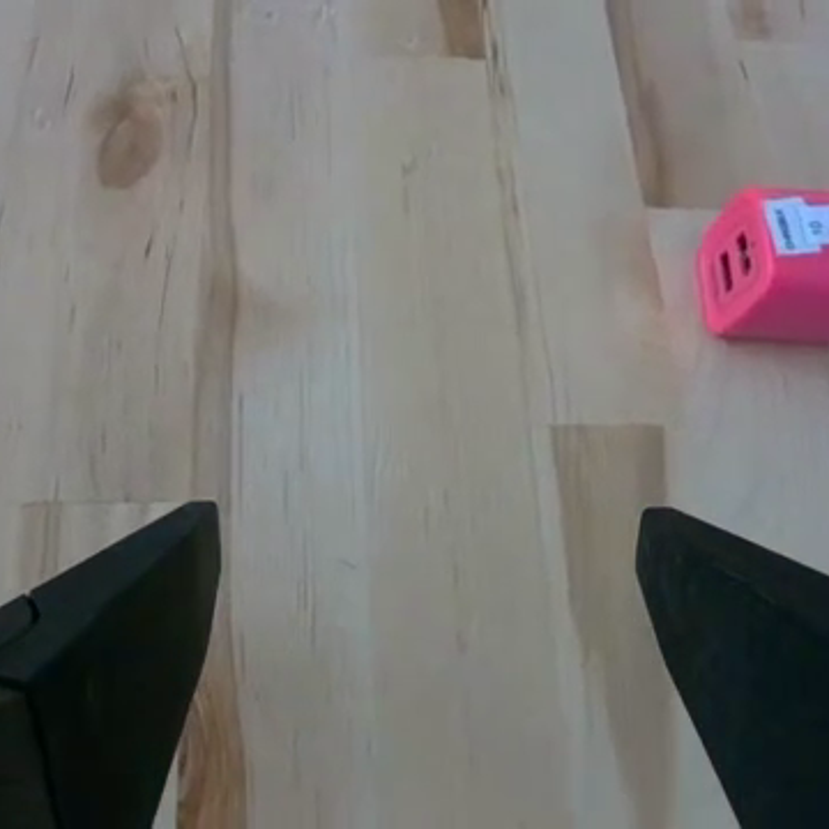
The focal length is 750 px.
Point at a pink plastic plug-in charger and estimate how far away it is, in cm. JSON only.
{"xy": [804, 263], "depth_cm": 18.5}
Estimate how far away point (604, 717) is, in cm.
17.6
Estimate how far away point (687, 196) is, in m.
0.231
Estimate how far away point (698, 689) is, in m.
0.091
